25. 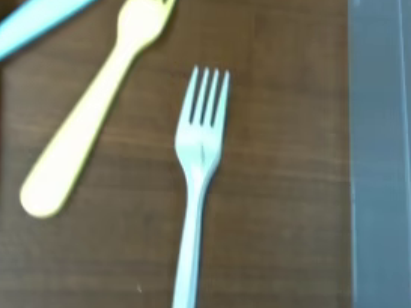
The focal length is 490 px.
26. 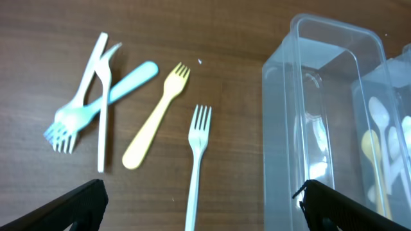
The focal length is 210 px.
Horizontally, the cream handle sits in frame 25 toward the left.
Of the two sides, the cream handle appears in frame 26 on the left.
